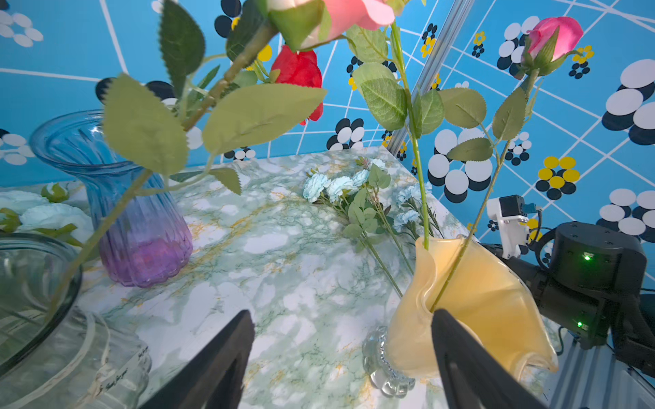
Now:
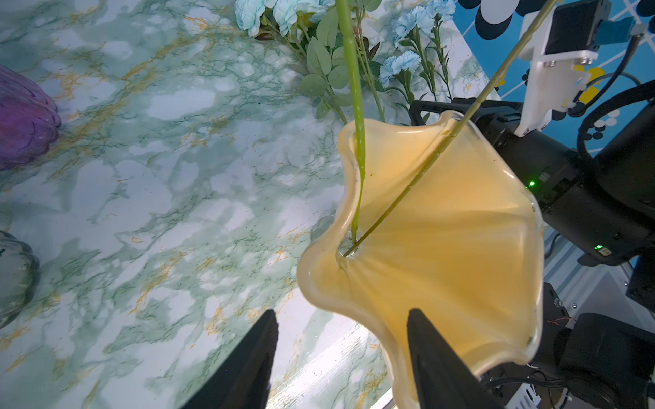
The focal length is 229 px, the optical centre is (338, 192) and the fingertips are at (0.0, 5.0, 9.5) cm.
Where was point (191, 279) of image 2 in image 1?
[265, 394]
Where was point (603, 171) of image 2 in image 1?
[555, 273]
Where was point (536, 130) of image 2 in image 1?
[514, 256]
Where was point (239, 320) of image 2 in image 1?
out of view
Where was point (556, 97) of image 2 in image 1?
[517, 238]
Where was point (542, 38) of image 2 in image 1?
[498, 209]
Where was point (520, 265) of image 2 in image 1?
[527, 316]
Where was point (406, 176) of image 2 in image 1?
[444, 273]
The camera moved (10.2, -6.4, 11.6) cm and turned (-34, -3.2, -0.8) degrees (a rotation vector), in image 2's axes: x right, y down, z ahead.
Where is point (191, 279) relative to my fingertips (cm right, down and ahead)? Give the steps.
Same point in image 1: (265, 394)
Lens distortion: small
Without the rotation = (265, 394) rotated by (34, 3.2, 0.8) degrees = (294, 220)
Parallax in x = 294 − 191 = 103 px
Pixels from centre = 294 − 338 = -44 px
Depth = (focal length × move right − pixels from centre × move ahead) / parallax = (229 × 10.2 − (-44) × 11.6) / 103 = (2335.8 − (-510.4)) / 103 = 2846.2 / 103 = 27.6 cm
Right of the camera ≈ -17.7 cm
Down from the camera ≈ 10.0 cm
Offset = (right, down, depth) − fingertips = (-17.7, 10.0, 27.6) − (0.0, 5.0, 9.5) = (-17.7, 5.0, 18.1) cm
Between the fingers? no
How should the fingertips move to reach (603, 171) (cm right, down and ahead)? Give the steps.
Same point in image 1: (555, 273)
Lens distortion: small, but non-square pixels can throw off triangulation
Depth by eye ≈ 15.9 cm
Right of the camera ≈ 18.5 cm
Down from the camera ≈ -1.3 cm
Offset = (right, down, depth) − fingertips = (18.5, -1.3, 15.9) − (0.0, 5.0, 9.5) = (18.5, -6.3, 6.4) cm
Between the fingers? no
